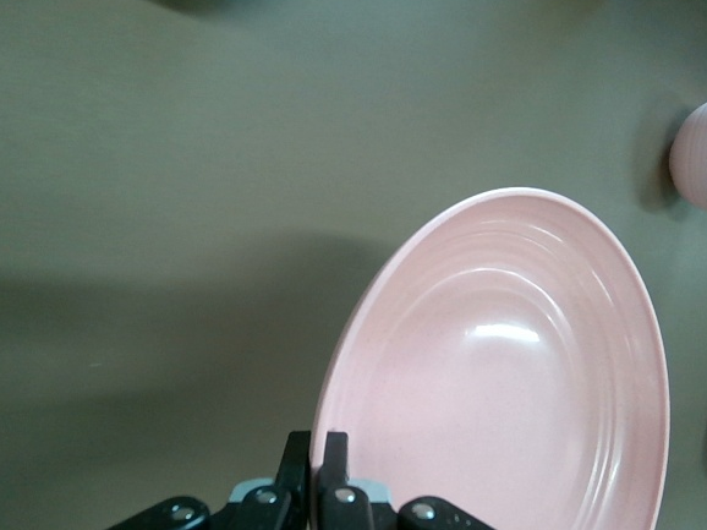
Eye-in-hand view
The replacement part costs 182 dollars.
[request] how far between the point at (450, 306) and the pale pink plate at (514, 386)
[reply] 4.9 cm.
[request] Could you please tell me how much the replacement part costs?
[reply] The replacement part costs 182 dollars.
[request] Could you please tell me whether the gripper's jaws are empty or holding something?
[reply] Holding something
[request] I want the one farther from the camera, the point at (475, 223) or the point at (350, 49).
[reply] The point at (350, 49).
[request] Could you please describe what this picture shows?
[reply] A black gripper holds a glossy pale pink plate by its rim above a plain grey-green surface, with part of a rounded pinkish object at the right edge.
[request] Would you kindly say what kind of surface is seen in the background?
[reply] A plain, grey-green surface
[request] Identify the one closer to the camera: the pale pink plate at (514, 386) or the point at (244, 38).
[reply] The pale pink plate at (514, 386).
